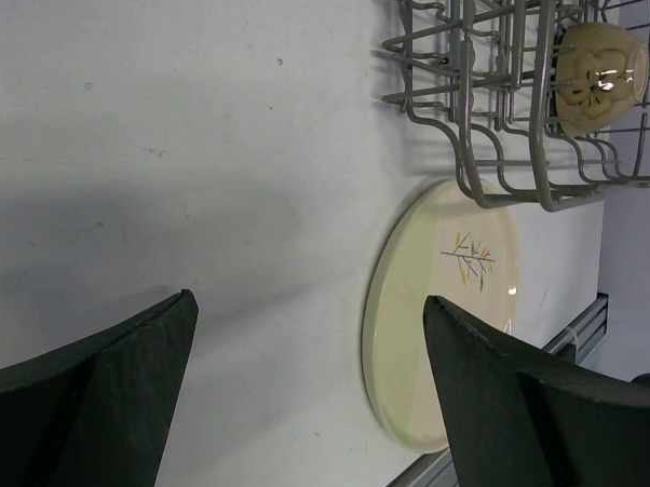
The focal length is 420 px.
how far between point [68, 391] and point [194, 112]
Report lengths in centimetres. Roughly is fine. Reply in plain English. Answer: The estimated distance from point [194, 112] to point [68, 391] is 13 centimetres.
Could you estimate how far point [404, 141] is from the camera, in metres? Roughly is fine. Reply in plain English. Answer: From the lens, point [404, 141] is about 0.27 metres away.
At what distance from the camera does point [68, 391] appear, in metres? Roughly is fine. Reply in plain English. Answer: The depth of point [68, 391] is 0.08 metres.
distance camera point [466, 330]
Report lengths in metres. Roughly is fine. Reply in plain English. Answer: From the lens, point [466, 330] is about 0.11 metres away.
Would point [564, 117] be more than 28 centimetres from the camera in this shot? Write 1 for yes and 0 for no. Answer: 1
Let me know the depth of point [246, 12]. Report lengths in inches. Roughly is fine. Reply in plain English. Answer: The depth of point [246, 12] is 7 inches.
